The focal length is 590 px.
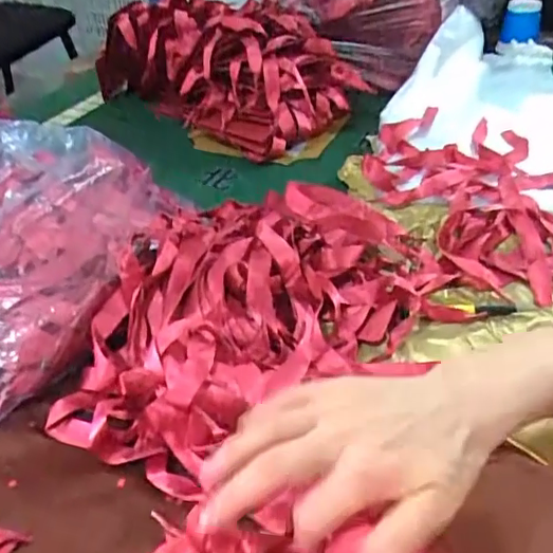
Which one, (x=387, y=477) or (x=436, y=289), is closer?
(x=387, y=477)

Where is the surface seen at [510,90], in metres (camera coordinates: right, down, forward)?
(0.386, -0.308, 0.974)

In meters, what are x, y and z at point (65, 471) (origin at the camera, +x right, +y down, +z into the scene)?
(-0.165, 0.152, 0.462)

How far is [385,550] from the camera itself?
252 mm

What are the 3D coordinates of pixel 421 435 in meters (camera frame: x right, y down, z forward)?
(0.069, 0.076, 0.283)

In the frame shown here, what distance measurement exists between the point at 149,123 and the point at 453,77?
51.4cm

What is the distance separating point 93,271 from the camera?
54.3 centimetres

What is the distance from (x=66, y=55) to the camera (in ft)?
6.446

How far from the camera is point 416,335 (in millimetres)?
553

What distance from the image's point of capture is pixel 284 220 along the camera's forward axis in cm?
64.0

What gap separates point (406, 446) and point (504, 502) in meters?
0.198

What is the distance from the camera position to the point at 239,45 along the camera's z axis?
0.825 m

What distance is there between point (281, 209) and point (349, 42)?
1.365 ft

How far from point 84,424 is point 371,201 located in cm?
40.1

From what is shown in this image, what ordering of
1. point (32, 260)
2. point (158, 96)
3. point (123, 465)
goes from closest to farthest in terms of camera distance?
point (123, 465)
point (32, 260)
point (158, 96)

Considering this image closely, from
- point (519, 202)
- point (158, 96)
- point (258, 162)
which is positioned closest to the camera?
point (519, 202)

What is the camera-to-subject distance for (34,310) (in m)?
0.509

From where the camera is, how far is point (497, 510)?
0.422 m

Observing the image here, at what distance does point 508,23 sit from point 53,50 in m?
1.601

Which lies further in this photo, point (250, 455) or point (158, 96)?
point (158, 96)

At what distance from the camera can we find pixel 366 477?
0.275 m

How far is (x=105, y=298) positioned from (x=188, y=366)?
12.0 centimetres

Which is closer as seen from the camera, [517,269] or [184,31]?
[517,269]
